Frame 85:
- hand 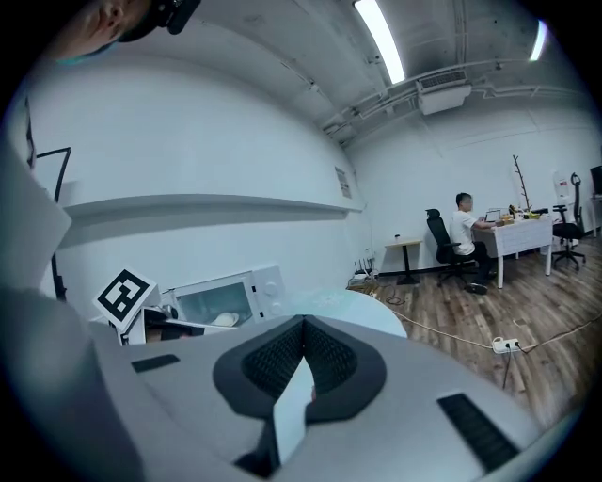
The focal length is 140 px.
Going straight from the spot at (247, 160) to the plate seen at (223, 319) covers 111 centimetres.
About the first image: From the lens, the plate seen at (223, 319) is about 49 centimetres away.
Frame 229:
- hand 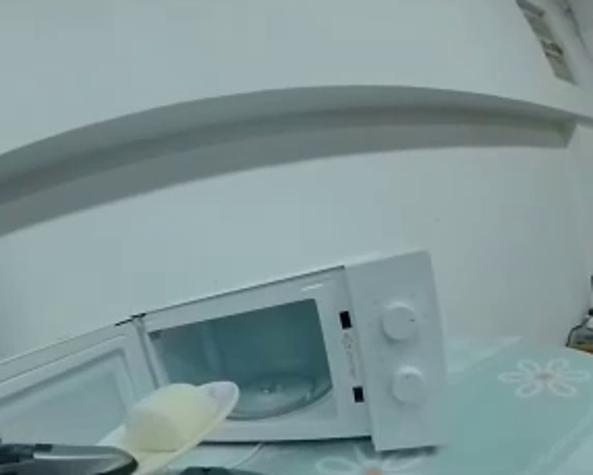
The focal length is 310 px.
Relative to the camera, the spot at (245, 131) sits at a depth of 99 centimetres.
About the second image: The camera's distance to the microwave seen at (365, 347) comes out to 37 centimetres.
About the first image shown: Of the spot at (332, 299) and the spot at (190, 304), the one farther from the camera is the spot at (332, 299).
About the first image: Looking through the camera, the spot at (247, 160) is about 100 centimetres away.
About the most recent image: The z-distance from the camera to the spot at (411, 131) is 124 centimetres.
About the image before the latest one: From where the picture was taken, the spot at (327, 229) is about 195 centimetres away.
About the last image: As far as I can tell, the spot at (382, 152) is 117 centimetres from the camera.
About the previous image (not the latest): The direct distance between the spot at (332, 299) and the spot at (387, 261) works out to 247 centimetres.
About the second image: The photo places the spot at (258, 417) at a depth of 44 centimetres.
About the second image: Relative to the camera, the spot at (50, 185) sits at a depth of 74 centimetres.
